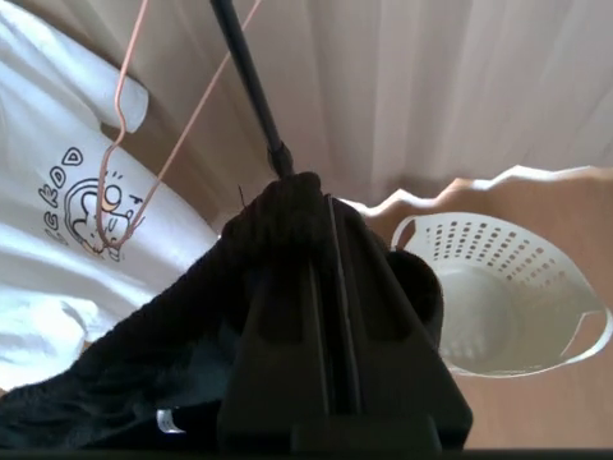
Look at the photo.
From where the picture was taken, the point at [190, 35] is about 0.72 metres away.
Depth-wise, the point at [459, 283] exceeds the point at [579, 349] by 0.40 metres.
The direct distance between the point at [455, 350] and the point at [459, 283] works out to 0.20 metres.
From the lens, the point at [420, 178] is about 1.30 metres away.
The point at [420, 178] lies at a distance from the point at [507, 304] of about 0.44 metres.
The distance from the point at [579, 349] to the point at [572, 159] is 0.66 metres.
The camera sees the point at [507, 304] at a depth of 1.21 metres.
